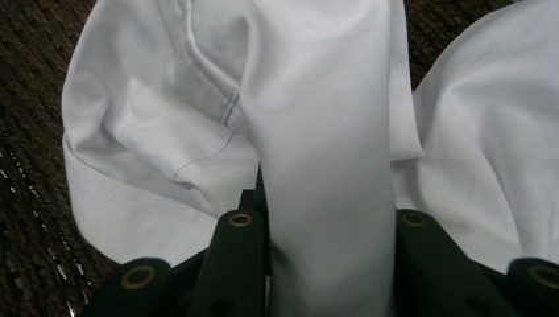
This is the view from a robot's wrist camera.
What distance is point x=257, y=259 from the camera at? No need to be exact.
6 cm
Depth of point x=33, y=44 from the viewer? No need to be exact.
16 cm
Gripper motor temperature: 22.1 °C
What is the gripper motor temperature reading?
22.1 °C
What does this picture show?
A dark gripper is holding a fold of white stitched fabric, with more white fabric lying on a brown woven surface behind it.
